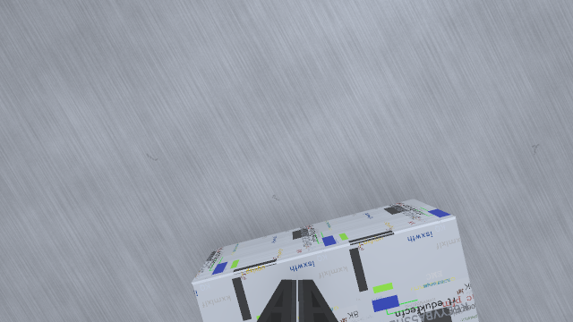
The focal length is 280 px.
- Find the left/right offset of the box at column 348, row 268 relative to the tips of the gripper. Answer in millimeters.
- Should be 23 mm right.
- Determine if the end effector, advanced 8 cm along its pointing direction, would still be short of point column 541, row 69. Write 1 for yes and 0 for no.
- 0
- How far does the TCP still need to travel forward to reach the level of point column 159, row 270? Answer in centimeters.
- Approx. 4.1 cm.
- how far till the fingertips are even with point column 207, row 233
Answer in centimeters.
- About 4.3 cm.
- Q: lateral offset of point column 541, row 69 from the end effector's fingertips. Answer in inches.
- 5.4 in right, roughly.
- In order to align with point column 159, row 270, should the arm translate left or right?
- Left, I think.
